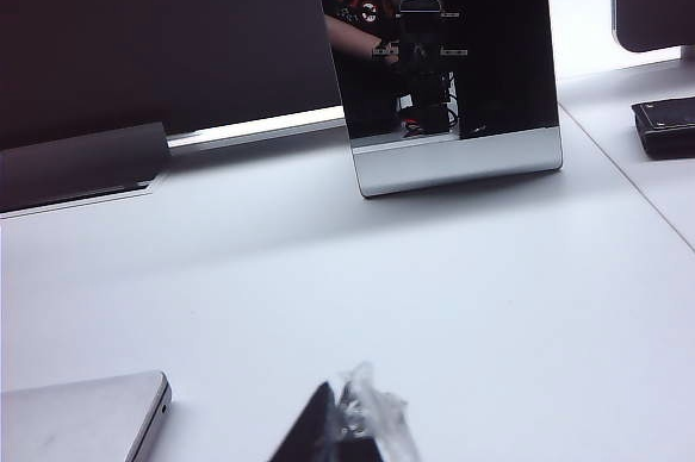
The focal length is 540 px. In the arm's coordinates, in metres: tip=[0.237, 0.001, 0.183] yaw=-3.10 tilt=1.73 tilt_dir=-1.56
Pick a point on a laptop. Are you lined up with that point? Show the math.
Laptop: pixel (104, 419)
Going straight down, the gripper lands: below the image
Offset right in the image: about -0.185 m
Offset up in the image: about 0.154 m
Image right, in the arm's axes = (cos(yaw), sin(yaw)) = (cos(-3.10), sin(-3.10)) = (-0.999, -0.042)
Image up, in the arm's axes = (-sin(yaw), cos(yaw)) = (0.042, -0.999)
Move = offset right * image right + offset up * image up = -0.185 * (-0.999, -0.042) + 0.154 * (0.042, -0.999) = (0.191, -0.146) m
New position = tip + move = (0.237, 0.001) + (0.191, -0.146) = (0.428, -0.145) m
Distance to move = sqrt(0.191^2 + (-0.146)^2) = 0.240 m
Lined up (within 0.02 m)? 0.240 >= 0.02, so no
